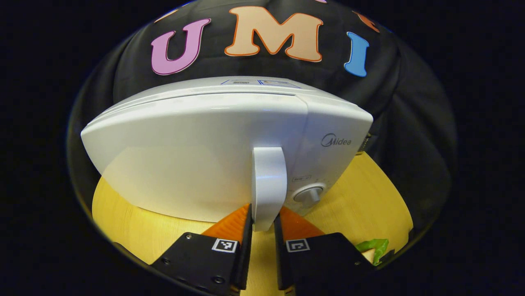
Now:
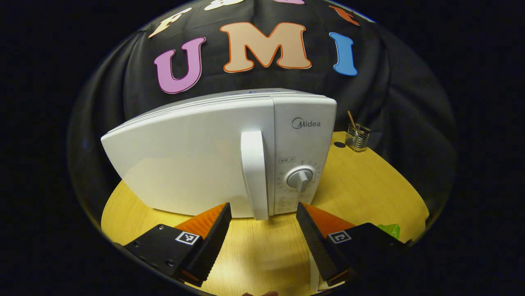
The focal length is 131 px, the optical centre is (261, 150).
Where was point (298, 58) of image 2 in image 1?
[309, 50]
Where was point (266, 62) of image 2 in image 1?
[274, 49]
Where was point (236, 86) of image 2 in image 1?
[235, 71]
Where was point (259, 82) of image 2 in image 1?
[260, 69]
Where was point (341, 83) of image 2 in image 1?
[348, 82]
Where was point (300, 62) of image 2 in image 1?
[310, 54]
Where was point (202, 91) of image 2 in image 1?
[196, 73]
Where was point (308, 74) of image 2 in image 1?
[316, 67]
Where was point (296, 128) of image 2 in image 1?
[324, 146]
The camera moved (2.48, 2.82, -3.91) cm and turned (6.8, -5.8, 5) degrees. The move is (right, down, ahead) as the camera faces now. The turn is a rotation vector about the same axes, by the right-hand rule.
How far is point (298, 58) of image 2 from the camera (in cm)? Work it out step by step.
Match in image 1: (309, 50)
Lens distortion: too large to triangulate
Depth by eye ≈ 40.2 cm
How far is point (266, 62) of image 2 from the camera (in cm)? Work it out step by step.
Match in image 1: (274, 49)
Lens distortion: too large to triangulate
Depth by eye ≈ 42.2 cm
